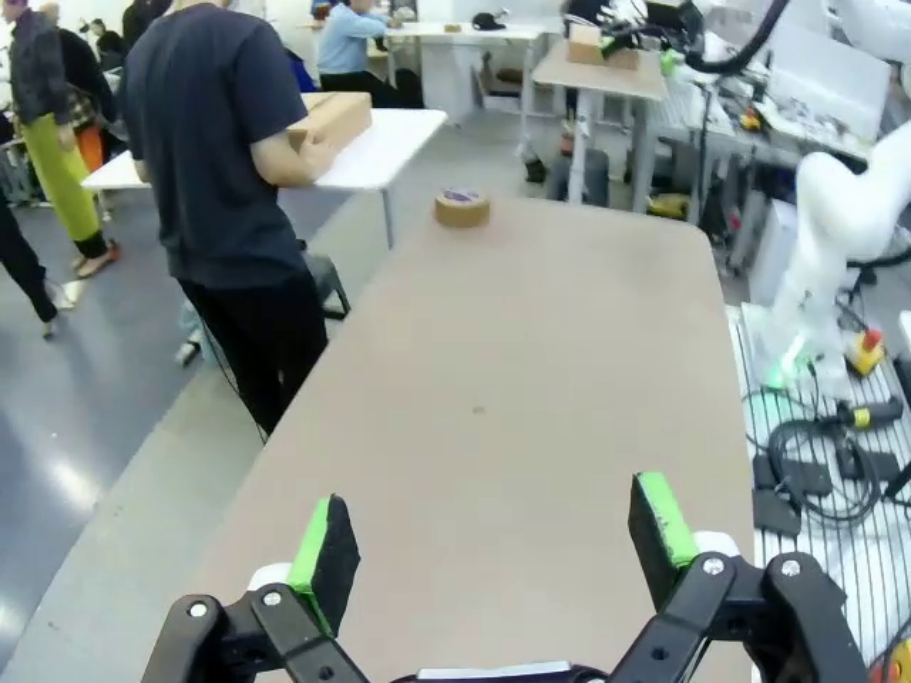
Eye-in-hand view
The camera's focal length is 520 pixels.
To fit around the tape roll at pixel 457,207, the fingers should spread 0.107 m.
